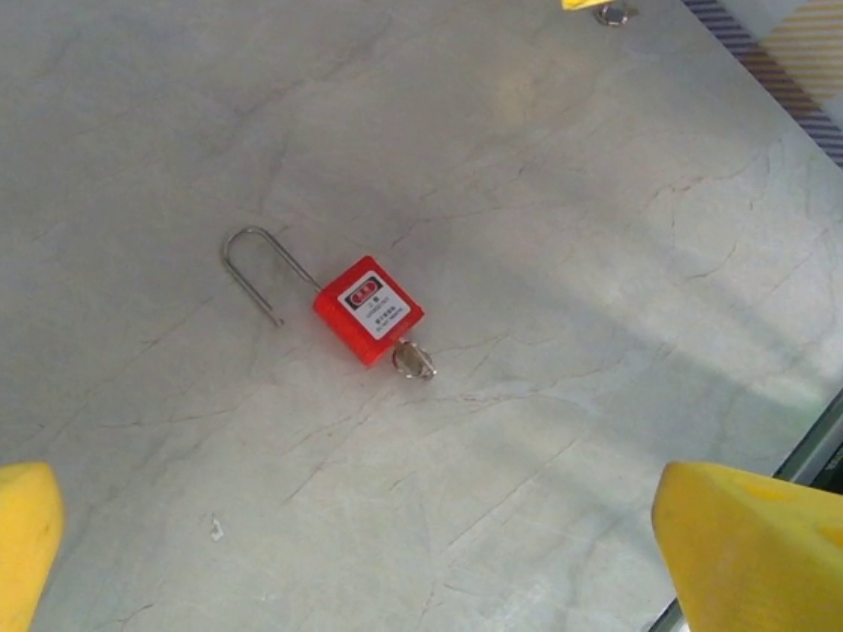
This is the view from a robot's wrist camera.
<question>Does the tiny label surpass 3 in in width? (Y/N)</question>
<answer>N</answer>
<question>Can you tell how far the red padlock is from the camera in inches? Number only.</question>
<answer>11.8</answer>
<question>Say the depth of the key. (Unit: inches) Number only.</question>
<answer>12.4</answer>
